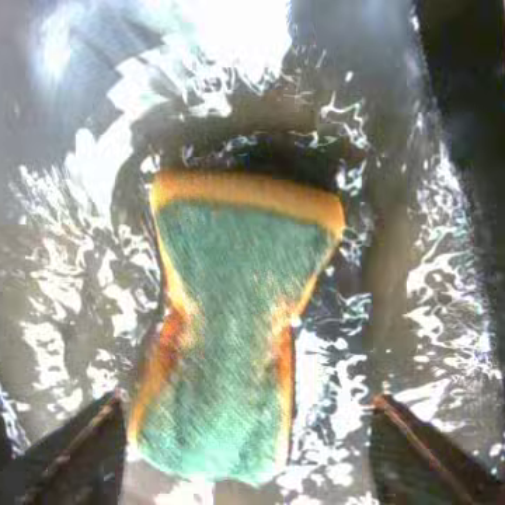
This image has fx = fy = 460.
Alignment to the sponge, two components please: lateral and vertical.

Right: 0.0 cm, then up: 2.8 cm.

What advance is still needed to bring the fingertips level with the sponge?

About 3.8 cm.

